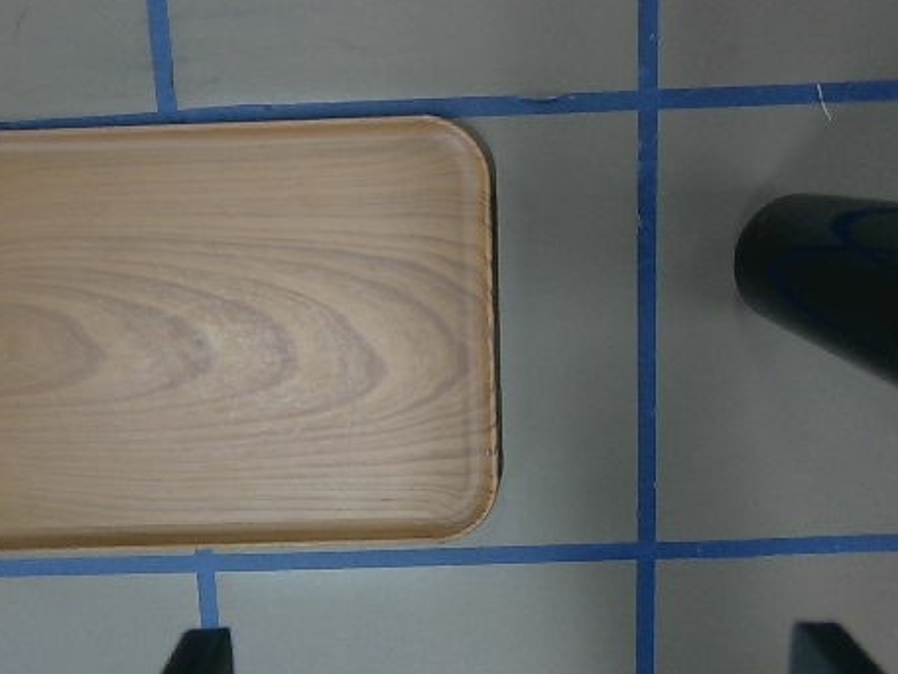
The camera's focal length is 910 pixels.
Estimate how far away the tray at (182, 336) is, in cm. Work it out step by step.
Physical size ≈ 22.6 cm
Edge pixels: (186, 127), (198, 544)
Size in the image = √((198 − 186)² + (544 − 127)²) = 417 px
Depth = focal length × physical size ÷ size in the image = 910 × 22.6 ÷ 417 = 49.3 cm
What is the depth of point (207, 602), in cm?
51.2
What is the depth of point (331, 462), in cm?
49.5
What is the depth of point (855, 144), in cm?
46.4
